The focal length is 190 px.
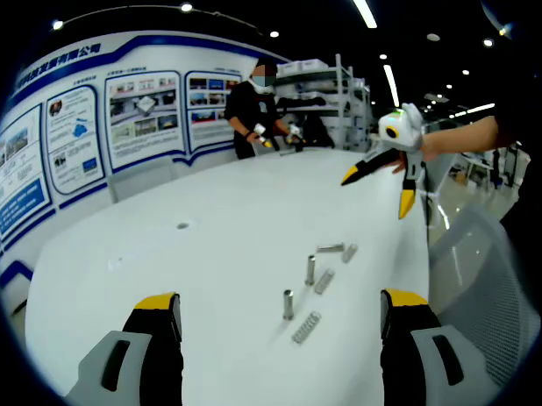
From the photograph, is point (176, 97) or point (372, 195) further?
point (176, 97)

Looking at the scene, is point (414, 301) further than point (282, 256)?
No

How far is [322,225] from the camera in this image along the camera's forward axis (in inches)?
17.98

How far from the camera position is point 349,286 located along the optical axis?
0.27 metres

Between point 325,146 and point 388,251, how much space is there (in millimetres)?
2135

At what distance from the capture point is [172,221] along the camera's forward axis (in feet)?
1.72

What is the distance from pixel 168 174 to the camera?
0.97 meters

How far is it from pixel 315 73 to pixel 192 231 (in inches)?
100.01

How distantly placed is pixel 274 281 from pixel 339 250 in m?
0.15

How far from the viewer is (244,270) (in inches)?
13.01

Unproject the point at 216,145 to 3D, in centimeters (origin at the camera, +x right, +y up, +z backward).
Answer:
(-76.3, 80.4, -241.7)

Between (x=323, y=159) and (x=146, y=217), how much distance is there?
114.1 centimetres

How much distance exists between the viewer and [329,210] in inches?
20.94

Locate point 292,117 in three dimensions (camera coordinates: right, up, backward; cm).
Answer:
(33.6, 138.3, -275.0)

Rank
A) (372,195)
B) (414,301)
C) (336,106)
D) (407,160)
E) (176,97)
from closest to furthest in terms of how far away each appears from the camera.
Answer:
(414,301) < (407,160) < (372,195) < (176,97) < (336,106)

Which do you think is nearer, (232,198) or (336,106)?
(232,198)

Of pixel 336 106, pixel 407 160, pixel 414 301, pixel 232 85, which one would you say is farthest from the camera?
pixel 232 85

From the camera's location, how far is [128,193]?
2.616 feet

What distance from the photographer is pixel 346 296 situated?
0.25 m

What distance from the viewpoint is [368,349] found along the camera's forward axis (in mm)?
161

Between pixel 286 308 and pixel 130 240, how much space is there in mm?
484

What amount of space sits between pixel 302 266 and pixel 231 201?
0.39 metres

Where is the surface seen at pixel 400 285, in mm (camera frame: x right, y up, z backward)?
(229, -146, -247)
